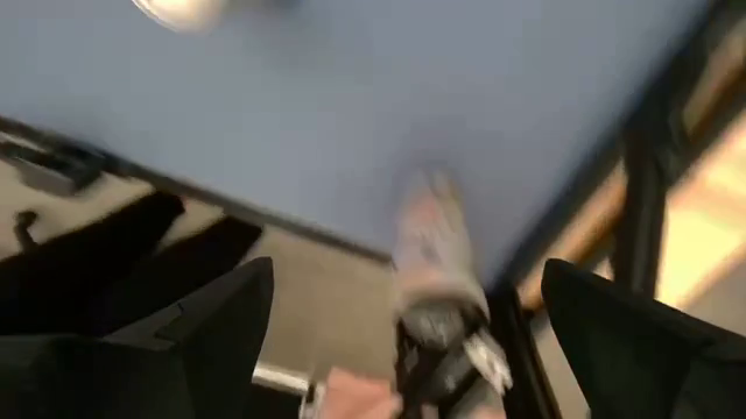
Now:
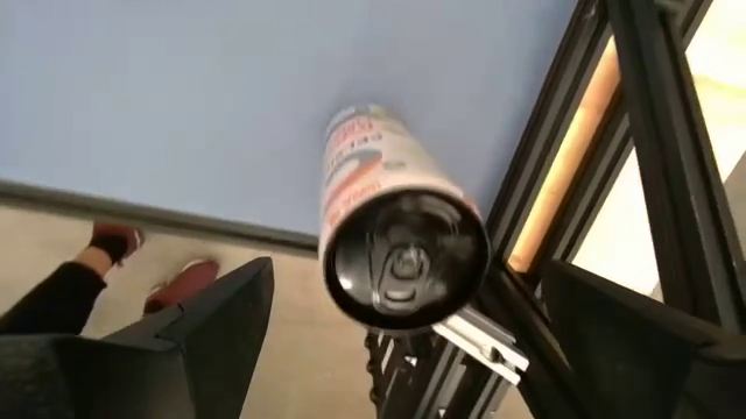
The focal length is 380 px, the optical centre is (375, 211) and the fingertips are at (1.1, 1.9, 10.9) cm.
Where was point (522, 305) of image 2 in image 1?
[516, 334]
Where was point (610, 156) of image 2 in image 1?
[598, 256]
